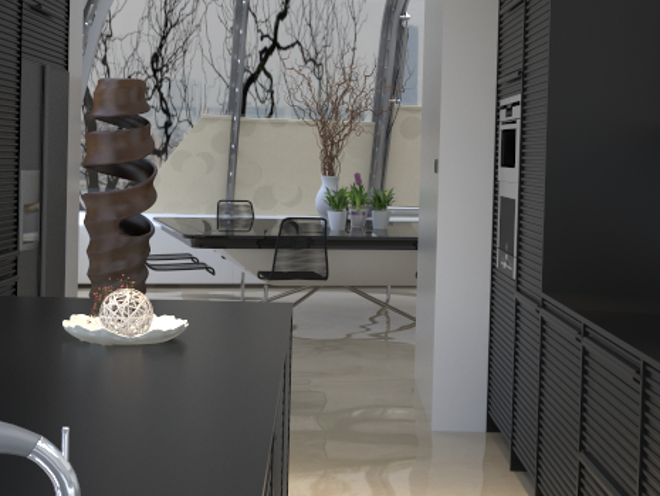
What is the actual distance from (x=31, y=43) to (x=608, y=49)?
120 inches

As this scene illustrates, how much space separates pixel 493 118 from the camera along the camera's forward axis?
246 inches

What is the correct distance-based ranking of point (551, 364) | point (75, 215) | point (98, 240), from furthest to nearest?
point (98, 240) → point (75, 215) → point (551, 364)

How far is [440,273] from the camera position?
20.6 ft

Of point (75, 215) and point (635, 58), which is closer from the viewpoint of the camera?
point (635, 58)

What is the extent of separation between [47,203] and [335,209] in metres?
3.92

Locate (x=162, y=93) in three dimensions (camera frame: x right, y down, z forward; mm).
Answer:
(-1685, -1560, 12660)

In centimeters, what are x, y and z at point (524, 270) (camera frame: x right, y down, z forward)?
(83, 10, 536)

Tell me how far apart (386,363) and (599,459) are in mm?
4543

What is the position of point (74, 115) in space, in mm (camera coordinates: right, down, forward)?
(-1508, -781, 7446)

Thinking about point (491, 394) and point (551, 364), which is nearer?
point (551, 364)

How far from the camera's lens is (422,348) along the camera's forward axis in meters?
7.17

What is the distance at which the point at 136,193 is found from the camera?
26.6 feet

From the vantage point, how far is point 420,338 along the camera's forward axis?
7310 millimetres

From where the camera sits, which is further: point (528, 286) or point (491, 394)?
point (491, 394)

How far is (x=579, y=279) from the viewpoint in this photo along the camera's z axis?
192 inches

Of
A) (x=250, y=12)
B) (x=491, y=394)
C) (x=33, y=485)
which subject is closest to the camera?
(x=33, y=485)

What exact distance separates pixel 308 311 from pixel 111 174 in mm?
3052

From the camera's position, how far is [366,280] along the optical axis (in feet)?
33.6

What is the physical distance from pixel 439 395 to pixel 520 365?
1004 mm

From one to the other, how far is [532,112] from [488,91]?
42.7 inches

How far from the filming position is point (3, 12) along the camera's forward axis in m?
5.84

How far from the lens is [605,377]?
12.6ft
